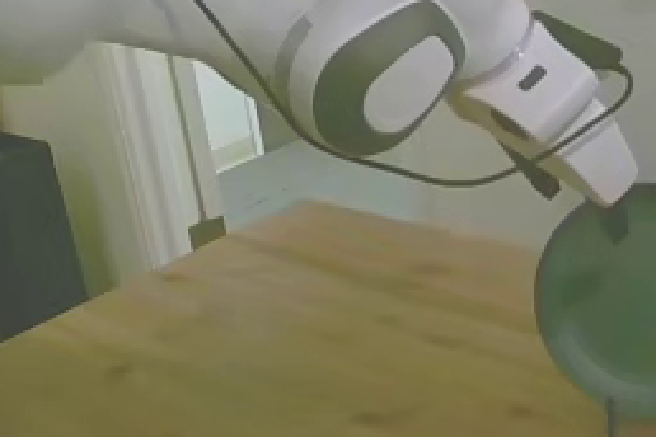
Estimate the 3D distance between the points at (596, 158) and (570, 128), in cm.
2.8
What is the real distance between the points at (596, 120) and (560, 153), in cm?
3.4
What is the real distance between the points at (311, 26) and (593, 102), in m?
0.20
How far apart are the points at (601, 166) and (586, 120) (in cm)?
3.4
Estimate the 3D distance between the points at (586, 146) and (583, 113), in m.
0.02
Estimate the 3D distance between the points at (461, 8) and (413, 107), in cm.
7.2
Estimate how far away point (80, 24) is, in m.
0.49
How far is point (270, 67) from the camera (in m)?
0.64
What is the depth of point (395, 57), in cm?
59.8
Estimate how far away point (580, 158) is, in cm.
67.1
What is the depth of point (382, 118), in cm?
61.2
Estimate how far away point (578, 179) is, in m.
0.68
